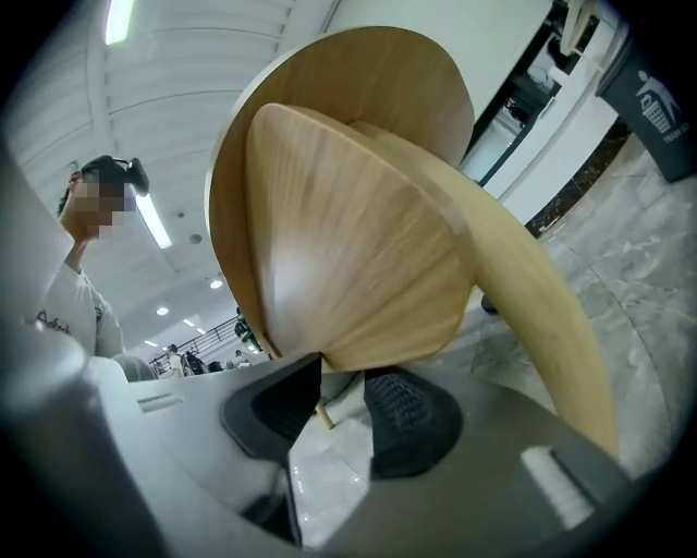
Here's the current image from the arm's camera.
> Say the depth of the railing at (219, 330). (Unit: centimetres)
645.7cm
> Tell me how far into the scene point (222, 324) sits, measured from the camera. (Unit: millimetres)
6589mm
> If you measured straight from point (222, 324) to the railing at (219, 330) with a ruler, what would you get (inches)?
14.1in
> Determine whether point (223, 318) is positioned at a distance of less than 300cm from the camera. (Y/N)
N
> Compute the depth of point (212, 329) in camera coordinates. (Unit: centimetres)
635.1cm
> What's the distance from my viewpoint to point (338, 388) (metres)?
0.852m
